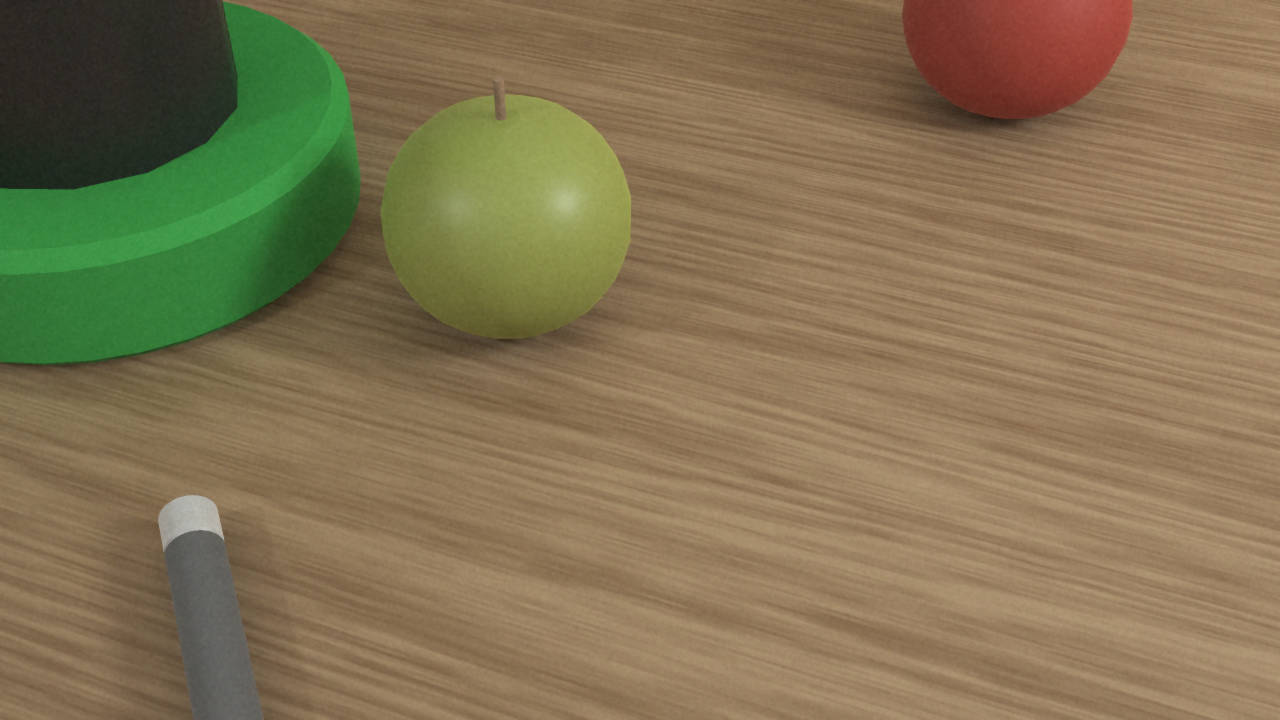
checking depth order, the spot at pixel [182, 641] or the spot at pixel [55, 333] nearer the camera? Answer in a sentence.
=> Of the spot at pixel [182, 641] and the spot at pixel [55, 333], the lower depth value goes to the spot at pixel [182, 641].
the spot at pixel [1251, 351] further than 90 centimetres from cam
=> no
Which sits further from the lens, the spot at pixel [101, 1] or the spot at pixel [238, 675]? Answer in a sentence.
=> Ranking the spot at pixel [238, 675] and the spot at pixel [101, 1] by depth, the farther comes out as the spot at pixel [101, 1].
